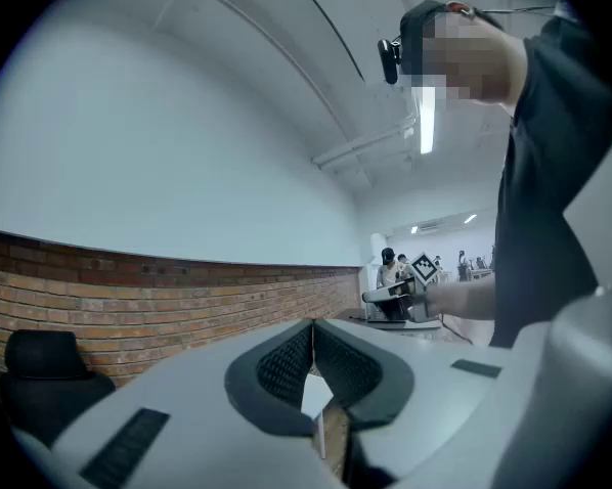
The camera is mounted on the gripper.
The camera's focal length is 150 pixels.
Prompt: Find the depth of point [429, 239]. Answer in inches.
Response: 184.0 in

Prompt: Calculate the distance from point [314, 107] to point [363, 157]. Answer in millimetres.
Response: 1199 mm

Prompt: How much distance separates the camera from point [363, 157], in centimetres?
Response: 230.3 cm

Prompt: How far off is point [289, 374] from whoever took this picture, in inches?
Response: 3.0 in

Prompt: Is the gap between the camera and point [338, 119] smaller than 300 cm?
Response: yes

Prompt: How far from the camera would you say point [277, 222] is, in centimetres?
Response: 117.2 cm

